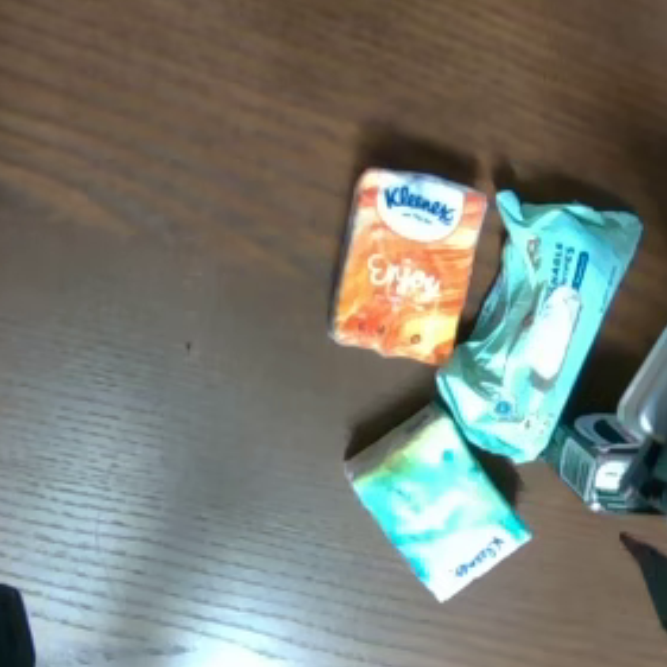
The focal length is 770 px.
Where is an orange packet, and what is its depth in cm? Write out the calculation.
Location: (416, 214)
Opposite edges: (390, 355), (424, 176)
Span in the image = sqrt((424 - 390)**2 + (355 - 176)**2) = 182 px
Physical span ~ 7.5 cm
Distance = focal length * physical span / span in the image = 770 * 7.5 / 182 = 31.7 cm
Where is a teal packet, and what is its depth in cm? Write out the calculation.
Location: (511, 371)
Opposite edges: (477, 446), (573, 205)
Span in the image = sqrt((573 - 477)**2 + (446 - 205)**2) = 259 px
Physical span ~ 11.1 cm
Distance = focal length * physical span / span in the image = 770 * 11.1 / 259 = 33.0 cm
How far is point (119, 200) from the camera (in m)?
0.32
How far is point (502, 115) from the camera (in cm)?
34.2
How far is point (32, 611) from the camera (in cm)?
34.2
